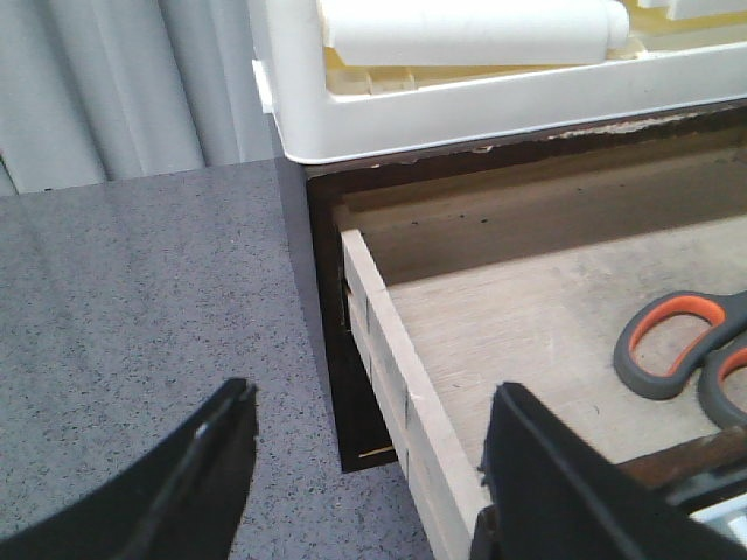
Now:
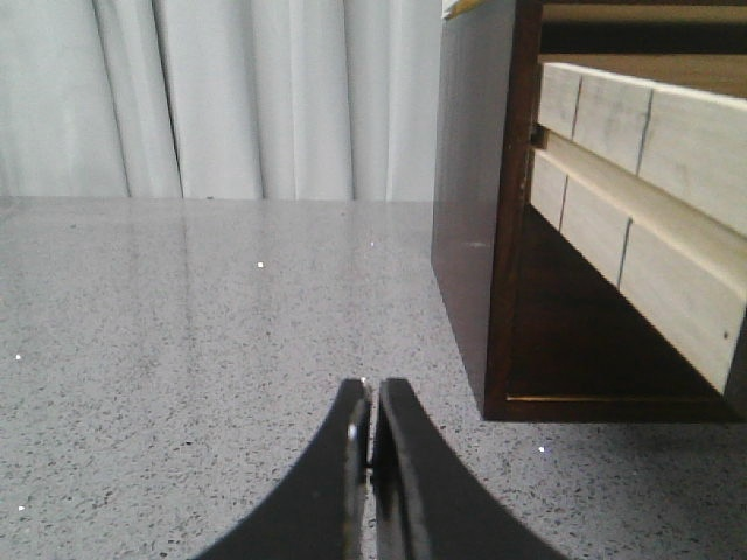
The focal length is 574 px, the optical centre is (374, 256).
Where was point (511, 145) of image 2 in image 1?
[326, 299]
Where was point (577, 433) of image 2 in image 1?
hidden
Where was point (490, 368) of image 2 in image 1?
[342, 442]
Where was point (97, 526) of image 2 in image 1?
out of view
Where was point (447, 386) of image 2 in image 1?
[313, 437]
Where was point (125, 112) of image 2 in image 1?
out of view
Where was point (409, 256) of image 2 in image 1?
[269, 254]
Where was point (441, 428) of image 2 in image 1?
[310, 492]
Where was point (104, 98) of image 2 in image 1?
out of view
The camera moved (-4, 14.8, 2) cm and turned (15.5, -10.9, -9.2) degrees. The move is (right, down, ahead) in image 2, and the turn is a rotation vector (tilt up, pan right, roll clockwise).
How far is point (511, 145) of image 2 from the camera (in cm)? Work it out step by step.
Same point in image 1: (326, 299)
Lens distortion: small
With the camera's turn undone = (326, 299) rotated by (-15.5, 10.9, 9.2) degrees = (416, 463)
Shift in y = 463 - 145 = 318 px
Pixels from centre = 463 - 256 = 207 px
Depth = (focal length · move down - pixels from centre · move ahead) / shift = (574 · 14.8 - 207 · 2) / 318 = (8495.2 - 414) / 318 = 8081.2 / 318 = 25.4 cm
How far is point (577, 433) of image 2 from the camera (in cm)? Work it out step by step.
Same point in image 1: hidden, so can't triangulate
Estimated depth ≈ 29.1 cm
